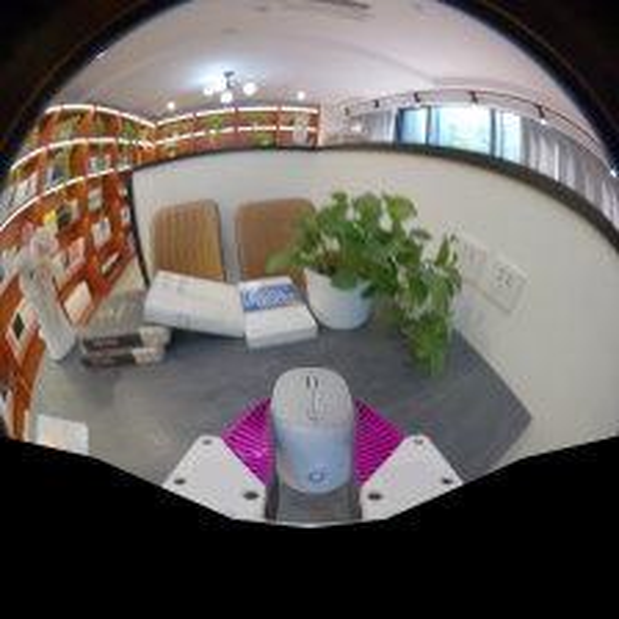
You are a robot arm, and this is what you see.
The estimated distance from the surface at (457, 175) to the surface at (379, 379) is 0.51 m.
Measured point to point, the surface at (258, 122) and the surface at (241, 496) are 4.81 m apart.
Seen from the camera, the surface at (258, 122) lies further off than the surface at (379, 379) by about 2.91 m.
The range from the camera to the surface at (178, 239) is 1.10 m.
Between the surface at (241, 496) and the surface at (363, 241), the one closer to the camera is the surface at (241, 496).
